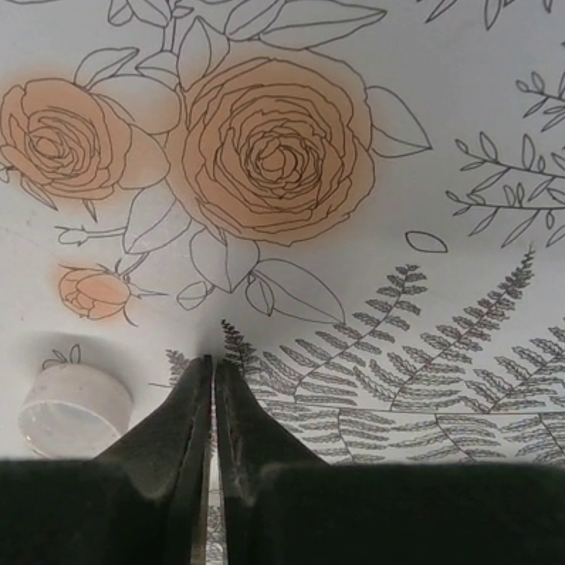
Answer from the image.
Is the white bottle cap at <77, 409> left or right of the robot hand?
Left.
